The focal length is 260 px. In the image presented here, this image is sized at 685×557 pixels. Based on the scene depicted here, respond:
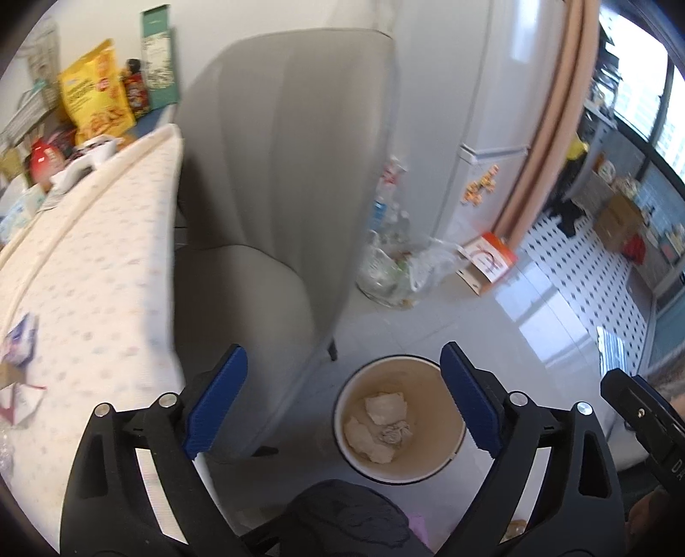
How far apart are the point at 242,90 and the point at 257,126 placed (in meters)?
0.083

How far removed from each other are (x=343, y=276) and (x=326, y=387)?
0.562m

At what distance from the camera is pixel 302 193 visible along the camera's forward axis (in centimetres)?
39.8

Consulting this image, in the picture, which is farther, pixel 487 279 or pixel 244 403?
pixel 487 279

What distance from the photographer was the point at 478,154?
0.648m

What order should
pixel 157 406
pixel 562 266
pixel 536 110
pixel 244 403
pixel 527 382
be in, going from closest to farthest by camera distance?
pixel 157 406
pixel 244 403
pixel 536 110
pixel 527 382
pixel 562 266

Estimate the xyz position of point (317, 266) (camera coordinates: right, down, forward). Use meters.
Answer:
(-0.040, -0.013, 0.414)

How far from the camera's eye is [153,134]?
11.79 inches

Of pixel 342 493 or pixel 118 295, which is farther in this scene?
pixel 342 493

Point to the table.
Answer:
(86, 266)

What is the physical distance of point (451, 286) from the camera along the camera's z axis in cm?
105.5

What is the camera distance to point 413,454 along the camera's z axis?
0.485m

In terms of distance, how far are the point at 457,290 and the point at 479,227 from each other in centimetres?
29.2

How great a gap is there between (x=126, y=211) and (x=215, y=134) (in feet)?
0.917

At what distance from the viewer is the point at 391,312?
3.174 ft

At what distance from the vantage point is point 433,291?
40.73 inches

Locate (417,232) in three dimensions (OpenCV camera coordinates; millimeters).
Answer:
(299, -165, 1011)

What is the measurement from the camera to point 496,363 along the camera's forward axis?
84.8 centimetres
